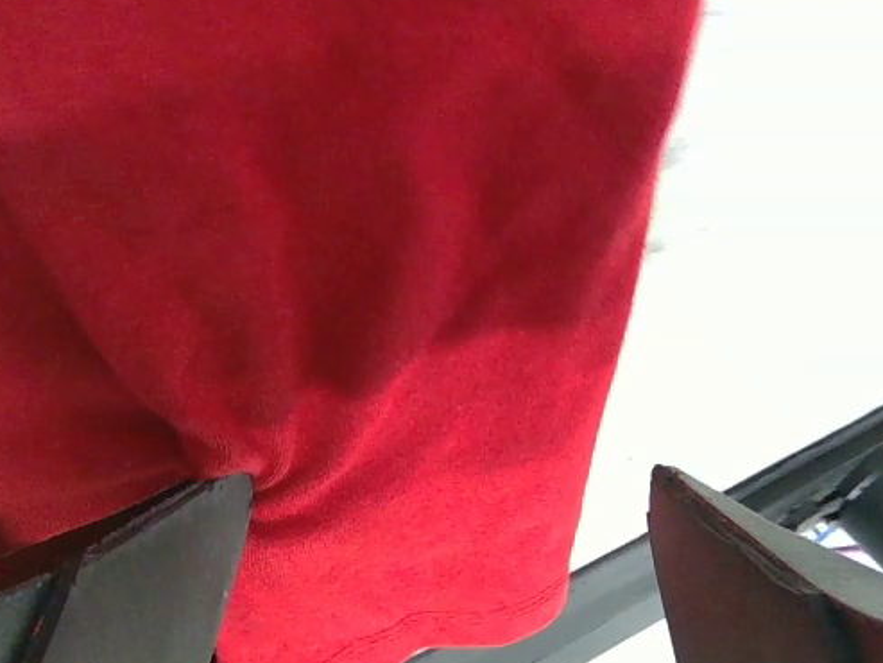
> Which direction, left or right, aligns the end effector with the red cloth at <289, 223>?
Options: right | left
left
